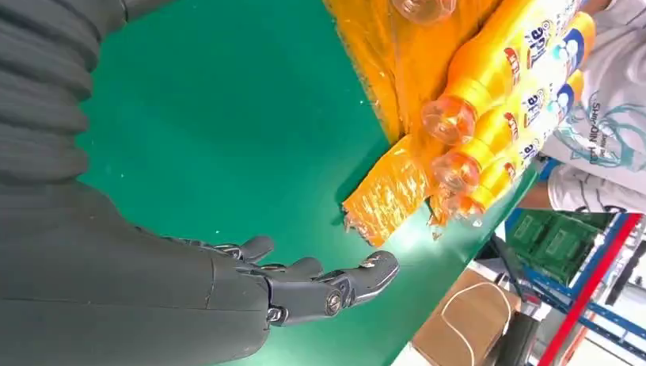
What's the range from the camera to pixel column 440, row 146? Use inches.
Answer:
18.5 inches
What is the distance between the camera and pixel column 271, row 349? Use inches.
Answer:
17.2 inches
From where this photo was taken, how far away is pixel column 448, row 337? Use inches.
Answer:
28.2 inches
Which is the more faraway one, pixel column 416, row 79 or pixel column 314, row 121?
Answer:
Pixel column 416, row 79
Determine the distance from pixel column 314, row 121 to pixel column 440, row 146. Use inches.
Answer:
8.7 inches
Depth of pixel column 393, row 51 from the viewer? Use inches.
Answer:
13.7 inches
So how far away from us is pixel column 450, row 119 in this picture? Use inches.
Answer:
14.5 inches
